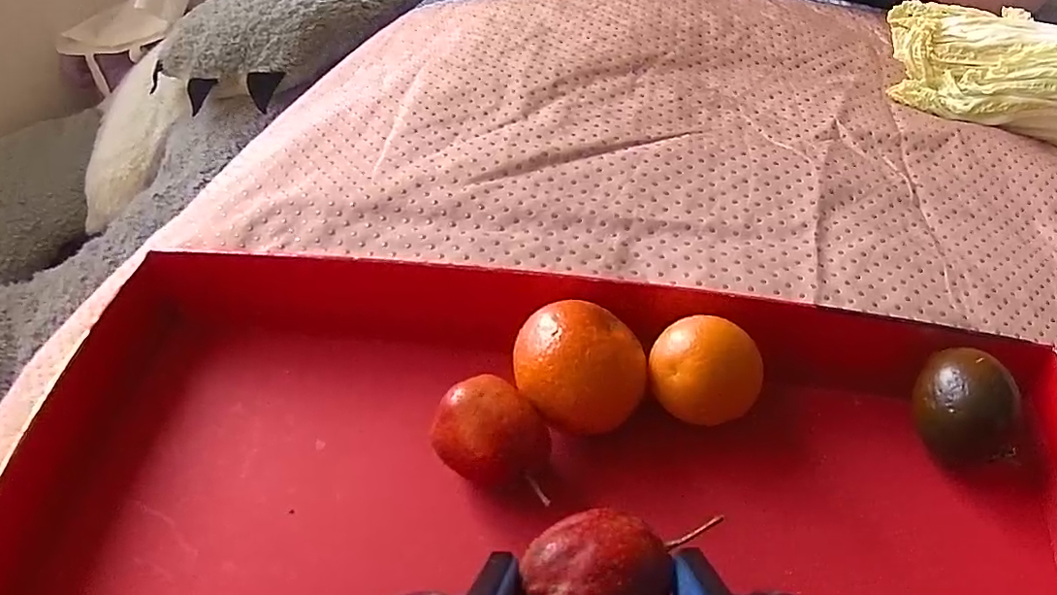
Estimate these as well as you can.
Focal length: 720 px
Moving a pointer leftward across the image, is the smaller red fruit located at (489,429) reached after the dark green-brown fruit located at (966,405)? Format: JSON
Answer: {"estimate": "yes"}
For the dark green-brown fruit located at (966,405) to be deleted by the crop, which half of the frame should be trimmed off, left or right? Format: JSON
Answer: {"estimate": "right"}
